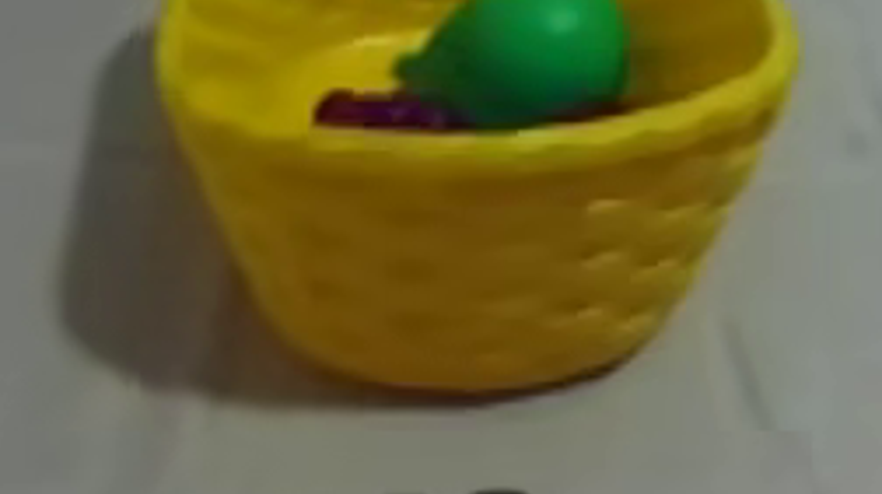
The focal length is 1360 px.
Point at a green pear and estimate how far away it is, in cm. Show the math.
Position in the image: (530, 40)
Edges: (396, 70), (626, 24)
Apparent size = sqrt((626 - 396)^2 + (70 - 24)^2) = 235 px
Real size ≈ 9.5 cm
Distance = focal length * real size / apparent size = 1360 * 9.5 / 235 = 55.0 cm
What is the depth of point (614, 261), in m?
0.40
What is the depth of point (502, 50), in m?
0.51
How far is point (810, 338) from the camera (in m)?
0.46
